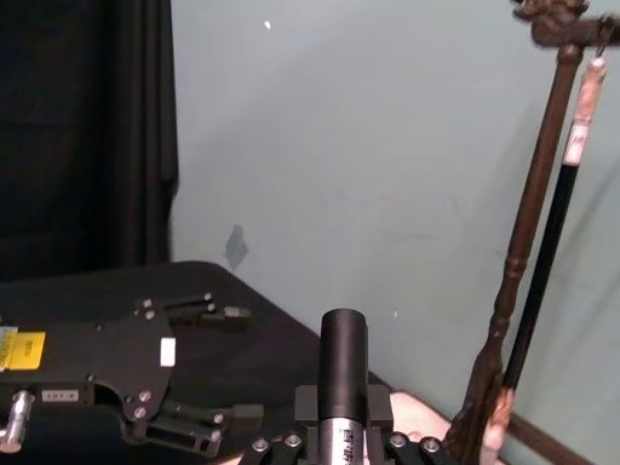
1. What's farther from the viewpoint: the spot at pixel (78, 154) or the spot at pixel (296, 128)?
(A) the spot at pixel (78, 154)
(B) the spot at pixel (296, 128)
A
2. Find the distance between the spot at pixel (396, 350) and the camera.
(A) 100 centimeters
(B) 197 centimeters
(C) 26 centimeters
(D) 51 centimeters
D
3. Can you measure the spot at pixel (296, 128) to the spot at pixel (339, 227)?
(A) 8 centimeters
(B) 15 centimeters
B
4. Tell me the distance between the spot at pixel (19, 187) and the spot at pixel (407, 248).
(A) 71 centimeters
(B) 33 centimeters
A
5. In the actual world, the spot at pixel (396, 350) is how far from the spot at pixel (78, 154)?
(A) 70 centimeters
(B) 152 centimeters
A
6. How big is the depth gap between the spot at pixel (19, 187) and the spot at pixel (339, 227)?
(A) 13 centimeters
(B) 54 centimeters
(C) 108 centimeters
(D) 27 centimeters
D
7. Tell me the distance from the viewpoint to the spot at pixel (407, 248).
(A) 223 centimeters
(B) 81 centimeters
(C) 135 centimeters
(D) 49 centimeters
D
